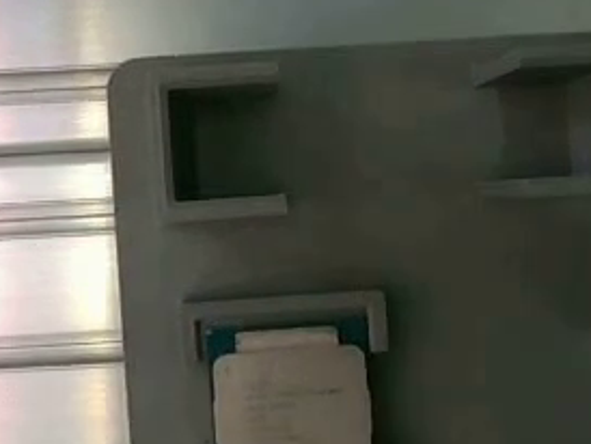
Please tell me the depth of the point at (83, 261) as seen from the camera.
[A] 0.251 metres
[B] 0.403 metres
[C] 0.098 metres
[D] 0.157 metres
[A] 0.251 metres
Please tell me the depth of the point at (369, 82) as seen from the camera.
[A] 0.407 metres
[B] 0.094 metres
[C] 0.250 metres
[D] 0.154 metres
[C] 0.250 metres
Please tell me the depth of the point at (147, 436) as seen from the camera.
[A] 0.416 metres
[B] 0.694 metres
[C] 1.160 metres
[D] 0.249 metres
[D] 0.249 metres
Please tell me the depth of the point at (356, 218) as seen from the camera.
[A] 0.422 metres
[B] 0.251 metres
[B] 0.251 metres
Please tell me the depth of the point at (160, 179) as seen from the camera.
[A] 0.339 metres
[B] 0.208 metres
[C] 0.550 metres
[B] 0.208 metres
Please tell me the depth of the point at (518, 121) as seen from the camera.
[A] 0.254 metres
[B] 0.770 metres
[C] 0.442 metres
[A] 0.254 metres
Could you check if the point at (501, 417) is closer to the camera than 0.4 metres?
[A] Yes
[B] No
[A] Yes
